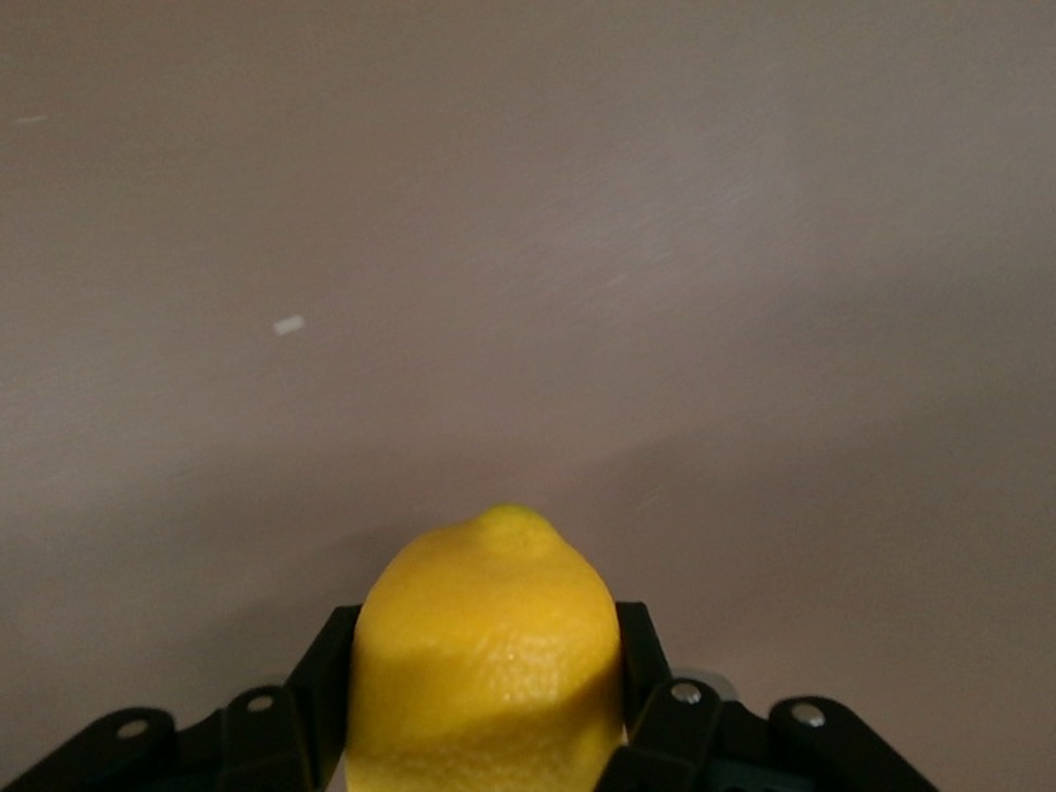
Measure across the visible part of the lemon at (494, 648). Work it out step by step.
Actual size ≈ 5.5 cm
Endpoints: (353, 648), (619, 648)
Size in the image = 619 − 353 = 266 px
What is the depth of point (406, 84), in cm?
22.3
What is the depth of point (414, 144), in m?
0.224
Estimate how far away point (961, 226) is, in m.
0.244
